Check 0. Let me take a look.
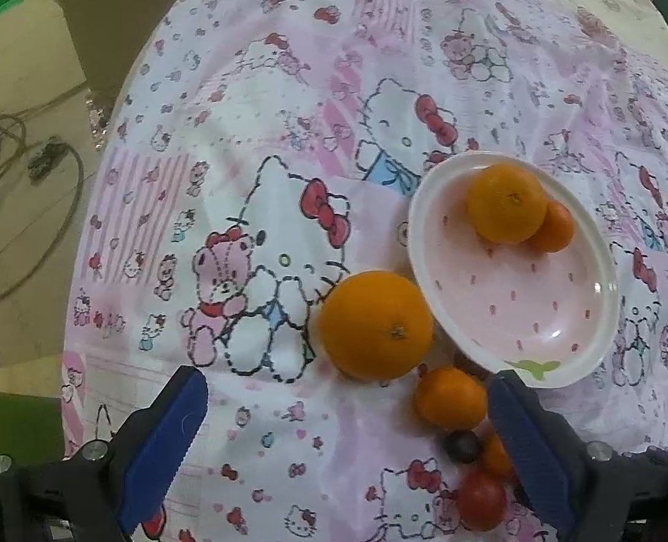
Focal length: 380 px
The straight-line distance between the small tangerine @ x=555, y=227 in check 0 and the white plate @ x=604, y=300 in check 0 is 8 cm.
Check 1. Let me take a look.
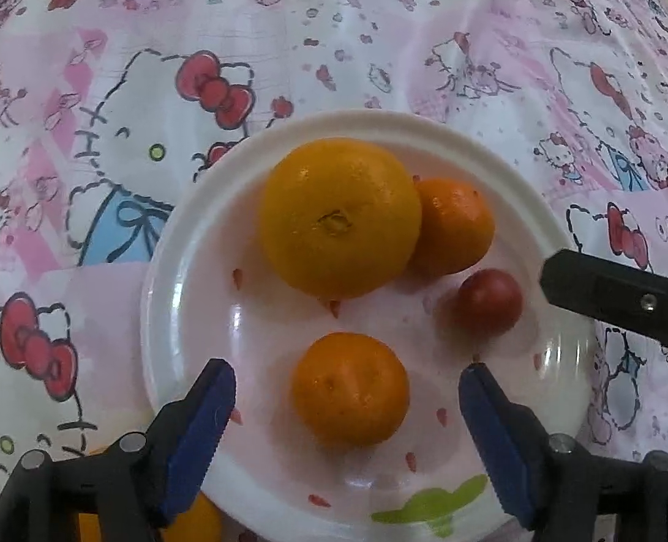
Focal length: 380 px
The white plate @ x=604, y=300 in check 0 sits 26 cm from the camera.
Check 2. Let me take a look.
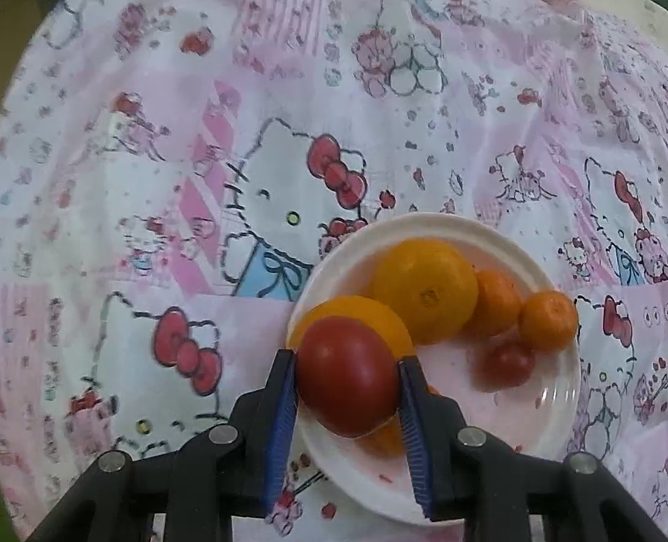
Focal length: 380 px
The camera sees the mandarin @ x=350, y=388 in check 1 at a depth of 13 cm.
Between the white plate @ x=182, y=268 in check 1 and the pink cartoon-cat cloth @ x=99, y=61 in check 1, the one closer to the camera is the white plate.
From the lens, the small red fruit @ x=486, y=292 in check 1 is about 15 cm away.
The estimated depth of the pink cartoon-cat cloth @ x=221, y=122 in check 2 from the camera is 25 cm.
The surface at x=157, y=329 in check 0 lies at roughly 20 cm from the camera.
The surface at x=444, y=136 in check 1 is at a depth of 17 cm.
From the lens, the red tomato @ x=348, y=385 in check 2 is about 10 cm away.
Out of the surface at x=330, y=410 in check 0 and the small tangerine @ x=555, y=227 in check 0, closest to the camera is the surface at x=330, y=410 in check 0.
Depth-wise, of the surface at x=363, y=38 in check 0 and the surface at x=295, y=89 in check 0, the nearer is the surface at x=295, y=89 in check 0.
